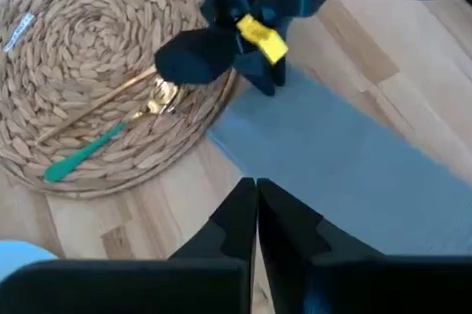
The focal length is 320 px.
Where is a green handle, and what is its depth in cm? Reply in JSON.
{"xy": [64, 167], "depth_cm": 35.1}
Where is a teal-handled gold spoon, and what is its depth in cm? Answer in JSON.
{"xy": [163, 99], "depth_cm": 34.8}
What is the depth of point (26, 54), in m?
0.412
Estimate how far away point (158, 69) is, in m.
0.255
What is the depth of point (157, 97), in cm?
35.1
